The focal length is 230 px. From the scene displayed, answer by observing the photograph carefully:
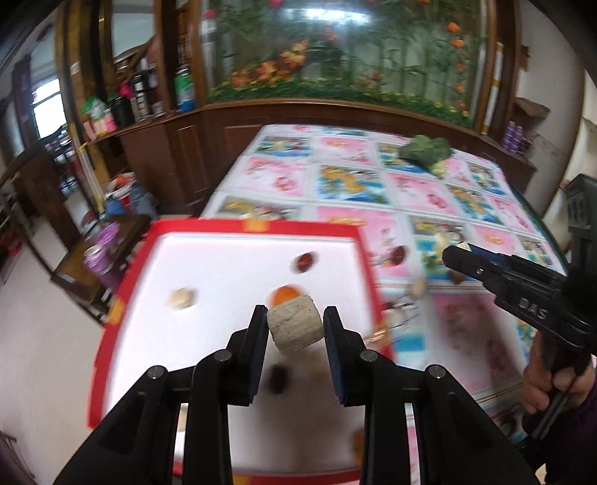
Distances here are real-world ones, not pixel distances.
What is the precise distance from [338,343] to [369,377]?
20 mm

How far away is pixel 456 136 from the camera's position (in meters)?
1.054

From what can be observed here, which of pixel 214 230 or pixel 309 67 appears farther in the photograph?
pixel 309 67

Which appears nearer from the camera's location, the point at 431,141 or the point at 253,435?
the point at 253,435

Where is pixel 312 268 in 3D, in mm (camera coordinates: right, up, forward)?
(18, -18, 255)

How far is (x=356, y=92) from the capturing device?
1.068 m

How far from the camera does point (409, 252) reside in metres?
0.284

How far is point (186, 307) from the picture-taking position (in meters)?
0.210

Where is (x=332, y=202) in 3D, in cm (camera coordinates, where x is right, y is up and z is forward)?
(5.7, 7.9, 35.5)

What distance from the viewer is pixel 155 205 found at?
1.451m

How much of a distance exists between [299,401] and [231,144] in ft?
4.784

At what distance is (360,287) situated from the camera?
0.790ft

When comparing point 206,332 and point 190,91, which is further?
point 190,91

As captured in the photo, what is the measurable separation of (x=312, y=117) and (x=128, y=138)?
47.36 inches

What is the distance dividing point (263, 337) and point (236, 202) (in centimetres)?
28.0

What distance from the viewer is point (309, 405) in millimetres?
156

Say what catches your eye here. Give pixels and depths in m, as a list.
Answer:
- pale chunk (295, 329): 0.106 m
- red-rimmed tray (261, 225): 0.271 m

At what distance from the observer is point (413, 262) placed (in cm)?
27.2
